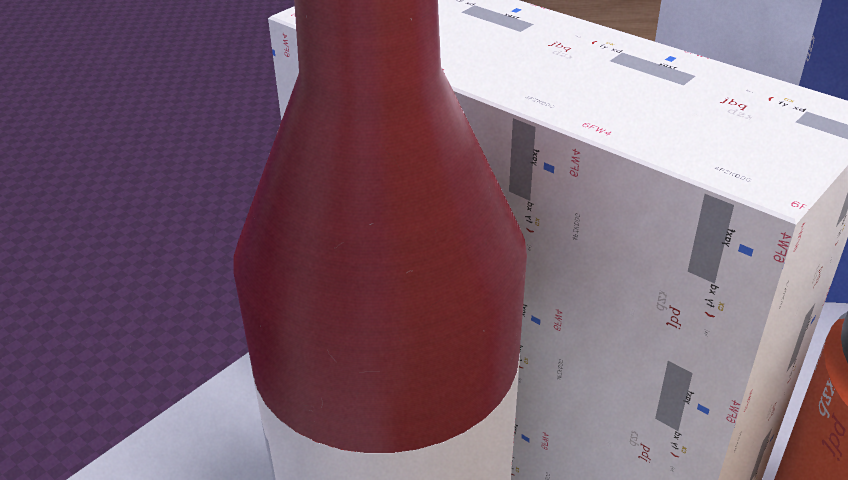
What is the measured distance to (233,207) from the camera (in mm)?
2166

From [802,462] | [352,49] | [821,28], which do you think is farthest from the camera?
[821,28]

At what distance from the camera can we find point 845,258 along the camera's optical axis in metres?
0.466

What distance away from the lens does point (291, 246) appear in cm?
20.0

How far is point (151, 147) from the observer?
239.3 cm

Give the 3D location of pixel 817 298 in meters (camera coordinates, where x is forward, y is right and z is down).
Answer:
(0.262, 0.117, 0.017)

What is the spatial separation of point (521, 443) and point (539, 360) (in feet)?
0.146

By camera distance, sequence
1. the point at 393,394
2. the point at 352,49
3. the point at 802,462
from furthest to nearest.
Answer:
1. the point at 802,462
2. the point at 393,394
3. the point at 352,49

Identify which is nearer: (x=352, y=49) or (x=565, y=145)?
(x=352, y=49)

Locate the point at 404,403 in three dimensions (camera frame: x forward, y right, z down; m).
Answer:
(0.212, -0.005, 0.039)

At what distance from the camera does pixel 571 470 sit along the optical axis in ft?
0.981

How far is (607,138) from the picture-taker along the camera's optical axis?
226mm

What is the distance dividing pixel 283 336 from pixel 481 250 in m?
0.050

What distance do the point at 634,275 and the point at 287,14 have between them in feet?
0.466

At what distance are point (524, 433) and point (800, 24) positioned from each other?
45.9cm

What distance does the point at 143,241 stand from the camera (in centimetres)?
206.3

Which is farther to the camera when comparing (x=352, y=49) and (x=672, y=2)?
(x=672, y=2)

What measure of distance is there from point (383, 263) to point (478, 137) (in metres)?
0.071

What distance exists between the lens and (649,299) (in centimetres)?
23.8

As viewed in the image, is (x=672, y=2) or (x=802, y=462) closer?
(x=802, y=462)

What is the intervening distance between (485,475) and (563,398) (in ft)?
0.158

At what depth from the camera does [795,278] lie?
222 mm

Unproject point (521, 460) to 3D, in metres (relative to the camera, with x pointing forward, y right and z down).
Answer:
(0.316, 0.035, 0.079)
